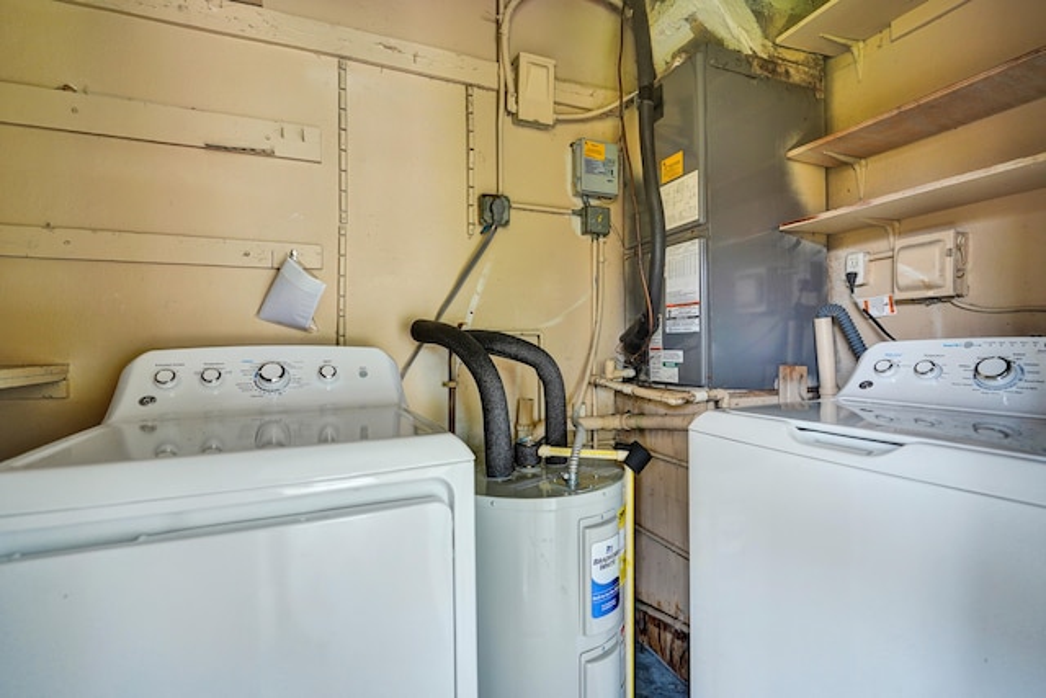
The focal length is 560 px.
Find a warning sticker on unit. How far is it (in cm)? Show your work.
Location: (605, 576)
Endpoints: (602, 617), (608, 538)
Apparent size = √((608 − 602)² + (617 − 538)²) = 79 px
True size ≈ 18.6 cm
Depth = focal length × true size ÷ apparent size = 560 × 18.6 ÷ 79 = 131.8 cm
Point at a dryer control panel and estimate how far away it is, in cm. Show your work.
Location: (254, 381)
Endpoints: (116, 388), (397, 375)
Apparent size = √((397 − 116)² + (388 − 375)²) = 281 px
True size ≈ 71.8 cm
Depth = focal length × true size ÷ apparent size = 560 × 71.8 ÷ 281 = 143.1 cm
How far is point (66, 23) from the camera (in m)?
1.48
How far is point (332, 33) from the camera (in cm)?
169.7
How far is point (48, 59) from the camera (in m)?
1.47
